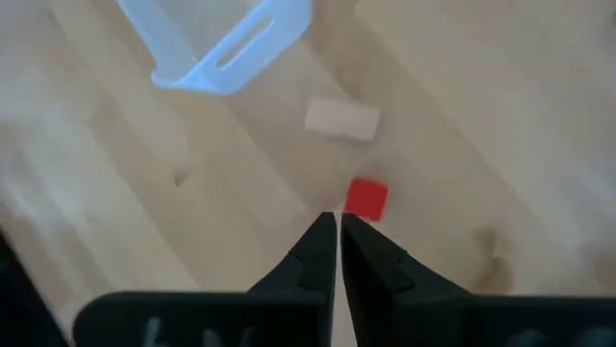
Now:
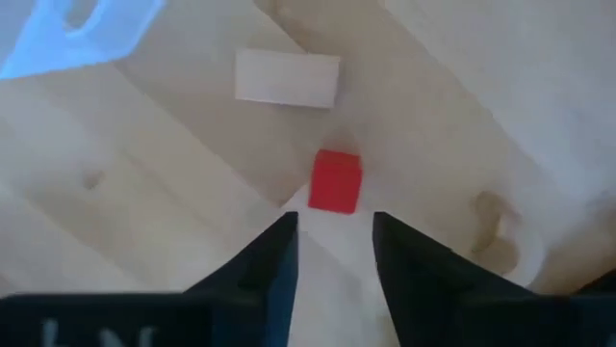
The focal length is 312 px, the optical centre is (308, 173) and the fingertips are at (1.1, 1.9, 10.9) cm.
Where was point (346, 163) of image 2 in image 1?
[374, 190]
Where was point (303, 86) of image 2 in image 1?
[352, 125]
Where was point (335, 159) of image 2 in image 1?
[366, 186]
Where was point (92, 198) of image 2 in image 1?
[176, 192]
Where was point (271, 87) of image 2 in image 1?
[331, 123]
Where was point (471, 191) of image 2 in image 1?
[474, 226]
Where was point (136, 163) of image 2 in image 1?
[216, 169]
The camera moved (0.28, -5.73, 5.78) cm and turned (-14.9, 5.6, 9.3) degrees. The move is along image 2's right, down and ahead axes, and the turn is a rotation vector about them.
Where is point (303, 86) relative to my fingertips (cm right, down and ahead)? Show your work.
Match in image 1: (352, 125)
Lens distortion: small
With the camera's turn undone = (352, 125) rotated by (14.9, -5.6, -9.3) degrees = (308, 33)
Parallax in y = 33 - 86 = -53 px
Pixels from centre = 33 - 173 = -140 px
Depth = (focal length · move down - pixels from centre · move ahead) / parallax = (312 · (-5.73) - (-140) · 5.78) / (-53) = (-1787.76 - (-809.2)) / (-53) = -978.56 / (-53) = 18.5 cm
Right of the camera = (x - centre x) · depth / focal length = (303 - 308) · 18.5 / 312 = -0.3 cm
Down from the camera = (y - centre y) · depth / focal length = (86 - 173) · 18.5 / 312 = -5.2 cm
Offset = (right, down, depth) - fingertips = (-0.3, -5.2, 18.5) - (1.1, 1.9, 10.9) = (-1.4, -7.1, 7.6) cm
Between the fingers? no
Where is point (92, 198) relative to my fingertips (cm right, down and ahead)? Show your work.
Match in image 1: (176, 192)
Lens distortion: small
With the camera's turn undone = (176, 192) rotated by (14.9, -5.6, -9.3) degrees = (135, 134)
Parallax in y = 134 - 198 = -64 px
Pixels from centre = 134 - 173 = -39 px
Depth = (focal length · move down - pixels from centre · move ahead) / parallax = (312 · (-5.73) - (-39) · 5.78) / (-64) = (-1787.76 - (-225.42)) / (-64) = -1562.34 / (-64) = 24.4 cm
Right of the camera ≈ -17.1 cm
Down from the camera ≈ 2.0 cm
Offset = (right, down, depth) - fingertips = (-17.1, 2.0, 24.4) - (1.1, 1.9, 10.9) = (-18.2, 0.1, 13.5) cm
Between the fingers? no
